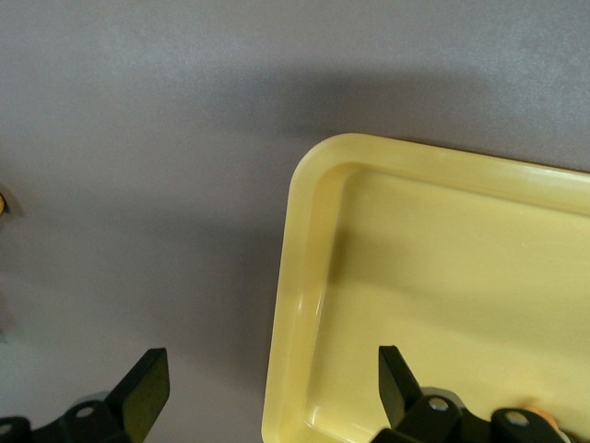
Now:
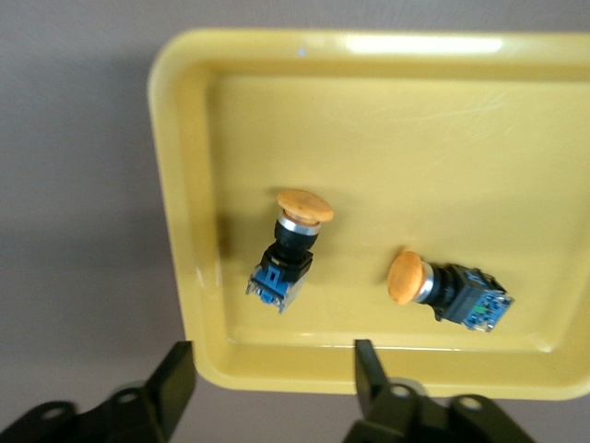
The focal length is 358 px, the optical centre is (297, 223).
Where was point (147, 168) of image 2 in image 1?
[268, 239]
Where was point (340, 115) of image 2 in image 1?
[489, 238]
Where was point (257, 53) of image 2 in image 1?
[412, 165]
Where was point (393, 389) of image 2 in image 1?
on the gripper
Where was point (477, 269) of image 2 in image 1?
out of view
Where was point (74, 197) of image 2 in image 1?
[197, 246]
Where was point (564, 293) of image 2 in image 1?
out of view
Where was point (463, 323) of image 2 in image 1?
out of view
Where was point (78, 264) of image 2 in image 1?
[185, 304]
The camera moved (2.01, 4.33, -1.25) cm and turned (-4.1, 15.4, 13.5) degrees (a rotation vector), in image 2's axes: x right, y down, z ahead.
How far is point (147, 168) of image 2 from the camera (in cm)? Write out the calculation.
In image 1: (268, 239)
Lens distortion: small
Corrected for the turn = (268, 239) rotated by (4.1, -15.4, -13.5) degrees = (169, 232)
Disparity in y = 232 - 168 = 64 px
Pixels from centre = 232 - 223 = 9 px
Depth = (focal length * move down - pixels from centre * move ahead) / disparity = (358 * 4.33 - 9 * (-1.25)) / 64 = (1550.14 - (-11.25)) / 64 = 1561.39 / 64 = 24.4 cm
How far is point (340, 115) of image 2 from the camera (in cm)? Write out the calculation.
In image 1: (489, 238)
Lens distortion: small
Corrected for the turn = (489, 238) rotated by (4.1, -15.4, -13.5) degrees = (375, 182)
Disparity in y = 182 - 115 = 67 px
Pixels from centre = 182 - 223 = -41 px
Depth = (focal length * move down - pixels from centre * move ahead) / disparity = (358 * 4.33 - (-41) * (-1.25)) / 67 = (1550.14 - 51.25) / 67 = 1498.89 / 67 = 22.4 cm
